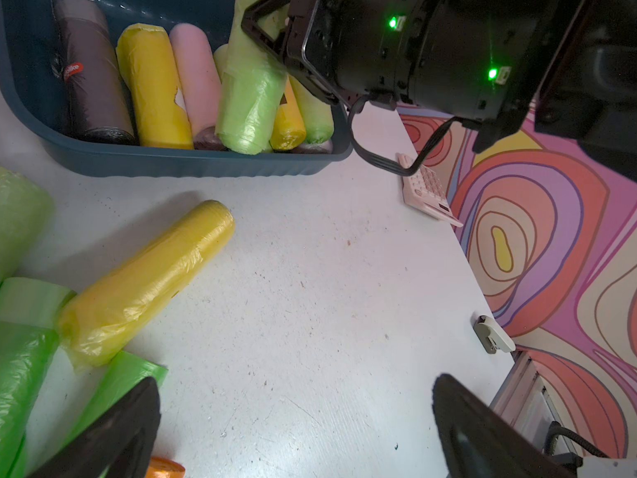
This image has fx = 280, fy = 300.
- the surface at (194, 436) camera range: 23 centimeters
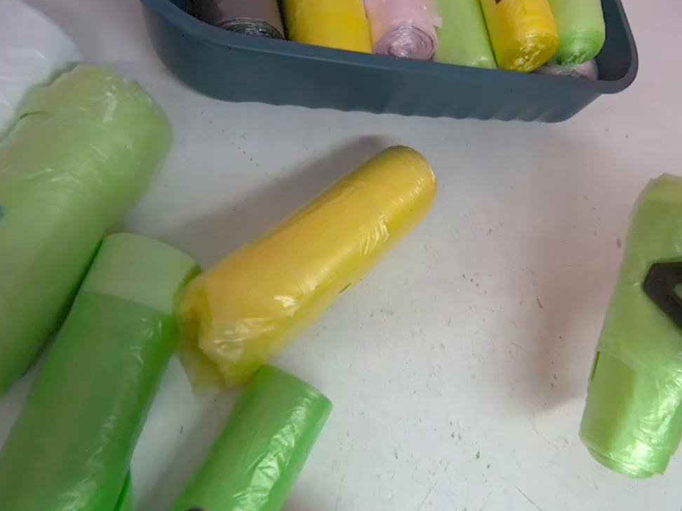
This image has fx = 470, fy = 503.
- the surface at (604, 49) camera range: 36 centimeters
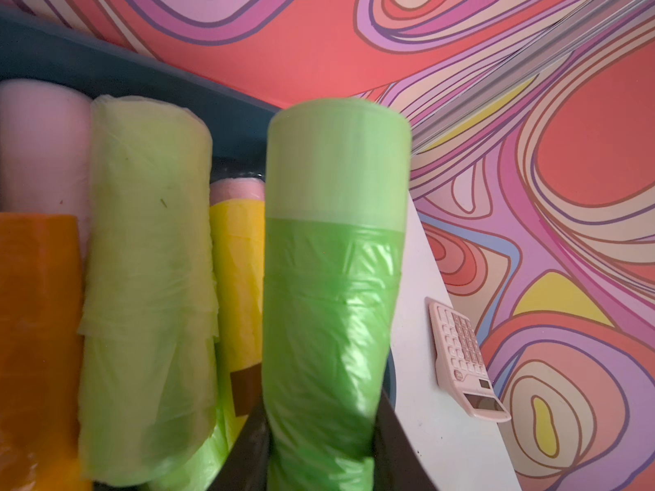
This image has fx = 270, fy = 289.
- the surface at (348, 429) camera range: 7 centimeters
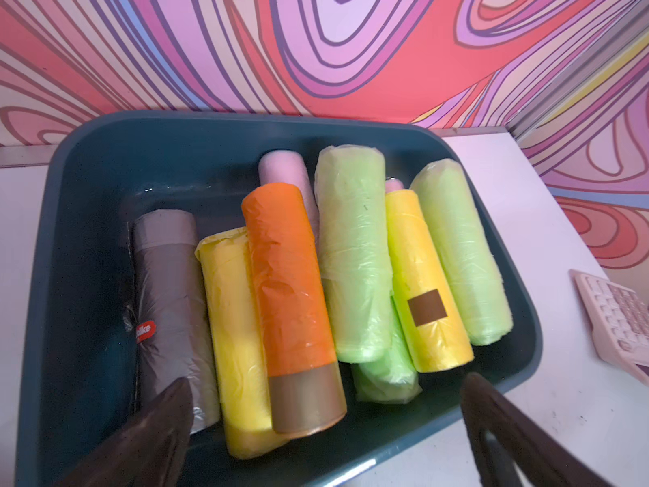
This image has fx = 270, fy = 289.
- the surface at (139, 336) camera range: 18 centimeters
